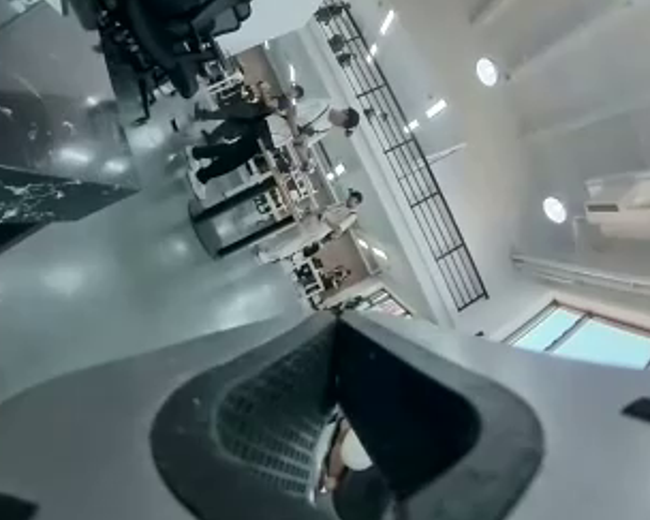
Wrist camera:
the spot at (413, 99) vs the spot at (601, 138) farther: the spot at (413, 99)
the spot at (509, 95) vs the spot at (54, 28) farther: the spot at (509, 95)
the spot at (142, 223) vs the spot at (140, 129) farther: the spot at (140, 129)
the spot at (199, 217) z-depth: 2.47 m
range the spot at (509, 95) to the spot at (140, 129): 7.37 m
